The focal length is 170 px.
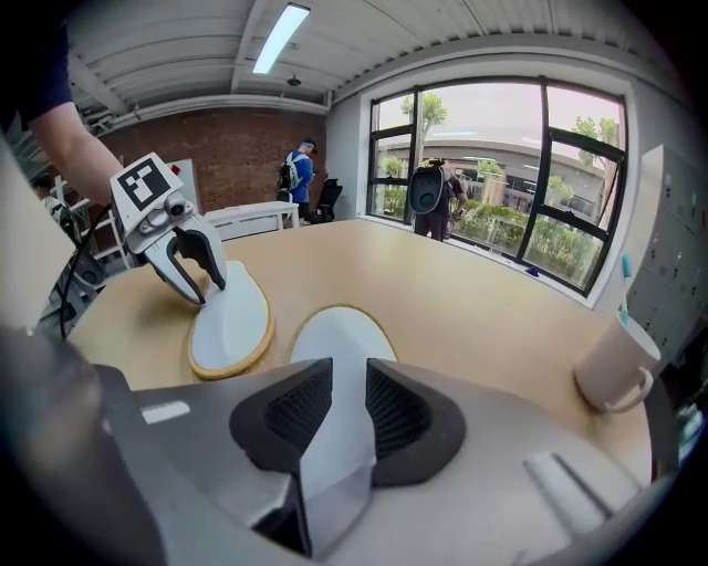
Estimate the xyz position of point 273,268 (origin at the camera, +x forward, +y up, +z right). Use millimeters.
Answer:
(305, 17, -152)

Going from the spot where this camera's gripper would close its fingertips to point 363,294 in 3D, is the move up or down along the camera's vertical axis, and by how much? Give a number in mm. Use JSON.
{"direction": "up", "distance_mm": 27}

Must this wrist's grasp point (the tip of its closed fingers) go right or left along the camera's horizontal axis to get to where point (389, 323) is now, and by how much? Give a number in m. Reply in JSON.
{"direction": "right", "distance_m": 0.052}

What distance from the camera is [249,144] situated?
216.5 cm

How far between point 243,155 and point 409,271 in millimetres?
3459

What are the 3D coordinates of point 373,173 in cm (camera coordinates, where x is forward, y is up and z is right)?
(266.3, 184.3, 37.4)

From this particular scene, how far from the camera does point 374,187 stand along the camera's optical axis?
110.85 inches

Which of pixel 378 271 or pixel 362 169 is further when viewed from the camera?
pixel 362 169

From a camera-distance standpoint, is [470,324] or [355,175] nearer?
[470,324]

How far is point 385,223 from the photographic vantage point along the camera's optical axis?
2536 mm

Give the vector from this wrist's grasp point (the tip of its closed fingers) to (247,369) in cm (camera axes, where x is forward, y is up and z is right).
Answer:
(2.0, -3.2, -8.9)

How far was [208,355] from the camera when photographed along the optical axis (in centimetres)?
12.6

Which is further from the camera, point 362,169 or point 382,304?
point 362,169

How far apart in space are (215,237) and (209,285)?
0.268ft

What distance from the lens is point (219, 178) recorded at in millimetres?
2145

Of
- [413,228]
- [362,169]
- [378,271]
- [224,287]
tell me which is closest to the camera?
[224,287]

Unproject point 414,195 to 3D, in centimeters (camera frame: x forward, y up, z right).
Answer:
(143.3, 77.6, 58.7)

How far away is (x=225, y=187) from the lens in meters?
2.272

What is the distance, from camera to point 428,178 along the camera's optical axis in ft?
4.267

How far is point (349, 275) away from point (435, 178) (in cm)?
149.4

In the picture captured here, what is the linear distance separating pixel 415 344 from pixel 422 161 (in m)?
2.712

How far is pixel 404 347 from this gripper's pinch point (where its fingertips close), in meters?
0.083

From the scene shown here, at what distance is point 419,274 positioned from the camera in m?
0.299

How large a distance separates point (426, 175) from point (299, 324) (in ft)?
5.460

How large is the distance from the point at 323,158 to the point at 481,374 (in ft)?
12.999

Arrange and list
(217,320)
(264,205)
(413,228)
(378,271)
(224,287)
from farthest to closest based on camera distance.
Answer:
(413,228) → (264,205) → (378,271) → (224,287) → (217,320)

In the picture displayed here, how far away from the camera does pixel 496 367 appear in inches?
5.06
